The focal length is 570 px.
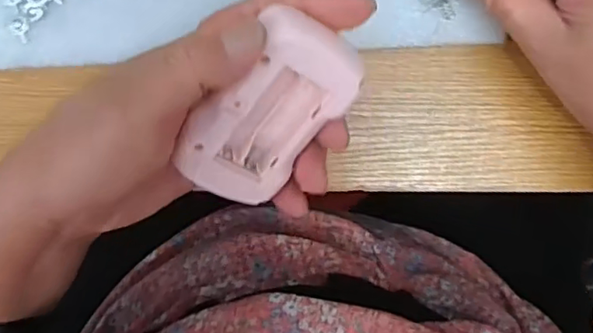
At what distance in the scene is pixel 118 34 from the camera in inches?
11.38

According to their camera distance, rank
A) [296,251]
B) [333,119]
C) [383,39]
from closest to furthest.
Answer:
[333,119] < [383,39] < [296,251]

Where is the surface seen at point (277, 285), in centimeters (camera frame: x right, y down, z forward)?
(-1.4, 7.6, 37.8)

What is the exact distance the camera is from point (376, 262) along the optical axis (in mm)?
389

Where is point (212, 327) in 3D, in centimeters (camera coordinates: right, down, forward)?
(-4.8, 8.9, 32.6)

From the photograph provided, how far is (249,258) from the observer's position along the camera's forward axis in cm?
38.4

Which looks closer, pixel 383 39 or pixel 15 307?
pixel 15 307

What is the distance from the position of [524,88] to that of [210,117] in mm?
179

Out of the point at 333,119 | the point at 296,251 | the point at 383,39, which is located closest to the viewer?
the point at 333,119

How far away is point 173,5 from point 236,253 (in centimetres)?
17.4

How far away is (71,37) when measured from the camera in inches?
11.45

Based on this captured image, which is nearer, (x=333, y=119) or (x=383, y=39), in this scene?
(x=333, y=119)

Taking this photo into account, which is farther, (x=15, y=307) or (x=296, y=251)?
(x=296, y=251)

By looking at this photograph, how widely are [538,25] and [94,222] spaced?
0.211m

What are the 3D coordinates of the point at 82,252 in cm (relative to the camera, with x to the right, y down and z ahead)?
(-10.6, 4.2, 28.0)

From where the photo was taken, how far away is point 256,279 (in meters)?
0.381

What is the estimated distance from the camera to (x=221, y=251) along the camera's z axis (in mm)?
384

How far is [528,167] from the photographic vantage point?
1.053 feet

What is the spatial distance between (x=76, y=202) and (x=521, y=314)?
0.333m

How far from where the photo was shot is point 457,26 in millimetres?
293

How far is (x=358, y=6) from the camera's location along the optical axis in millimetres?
219

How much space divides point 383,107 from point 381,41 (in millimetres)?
37
